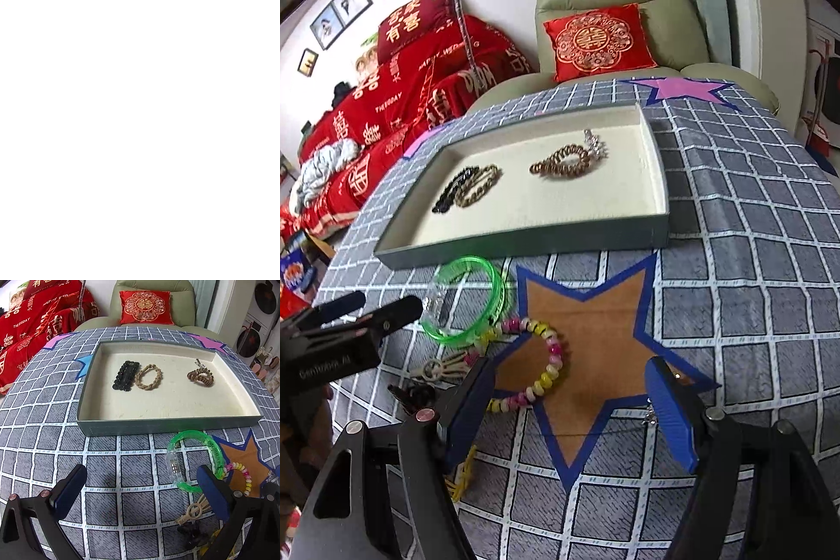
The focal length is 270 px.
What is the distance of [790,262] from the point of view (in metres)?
0.15

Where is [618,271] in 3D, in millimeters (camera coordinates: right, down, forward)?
(41, -6, 183)

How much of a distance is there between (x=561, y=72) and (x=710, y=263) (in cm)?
104.8

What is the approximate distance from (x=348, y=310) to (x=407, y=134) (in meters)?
1.21

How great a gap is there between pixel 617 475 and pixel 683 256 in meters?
0.15

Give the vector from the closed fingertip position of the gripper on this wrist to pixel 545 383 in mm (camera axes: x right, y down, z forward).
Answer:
(-15, 18, 23)

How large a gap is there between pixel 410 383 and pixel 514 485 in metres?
0.12

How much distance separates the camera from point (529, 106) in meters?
0.42

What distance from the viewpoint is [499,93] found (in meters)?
0.73

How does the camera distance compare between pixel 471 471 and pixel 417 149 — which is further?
pixel 417 149

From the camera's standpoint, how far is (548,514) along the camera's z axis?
109mm

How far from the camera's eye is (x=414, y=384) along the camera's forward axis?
0.18 m

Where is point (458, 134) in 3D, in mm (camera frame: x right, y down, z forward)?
(-202, -292, 444)

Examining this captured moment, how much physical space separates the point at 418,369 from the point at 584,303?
0.14m

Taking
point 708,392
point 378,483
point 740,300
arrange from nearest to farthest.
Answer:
1. point 378,483
2. point 708,392
3. point 740,300

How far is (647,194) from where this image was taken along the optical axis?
21.5 cm

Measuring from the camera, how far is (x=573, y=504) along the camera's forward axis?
11.0 centimetres

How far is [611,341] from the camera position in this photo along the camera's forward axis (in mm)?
158

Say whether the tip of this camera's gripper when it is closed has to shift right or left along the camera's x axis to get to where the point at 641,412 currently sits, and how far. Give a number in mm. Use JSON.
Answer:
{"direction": "right", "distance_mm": 40}

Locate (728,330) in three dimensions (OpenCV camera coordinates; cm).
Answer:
(10.4, 3.0, 13.8)

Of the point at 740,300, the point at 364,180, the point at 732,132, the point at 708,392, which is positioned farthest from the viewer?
the point at 364,180

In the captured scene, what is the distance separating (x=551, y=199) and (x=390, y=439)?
0.729 ft

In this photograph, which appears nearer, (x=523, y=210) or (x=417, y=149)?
(x=523, y=210)

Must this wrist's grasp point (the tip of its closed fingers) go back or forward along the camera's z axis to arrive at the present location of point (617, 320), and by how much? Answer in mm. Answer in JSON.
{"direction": "forward", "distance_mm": 37}

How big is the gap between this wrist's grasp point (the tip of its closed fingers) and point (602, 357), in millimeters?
34

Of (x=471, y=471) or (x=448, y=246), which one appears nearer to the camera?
(x=471, y=471)

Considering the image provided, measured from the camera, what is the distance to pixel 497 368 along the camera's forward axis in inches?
6.68
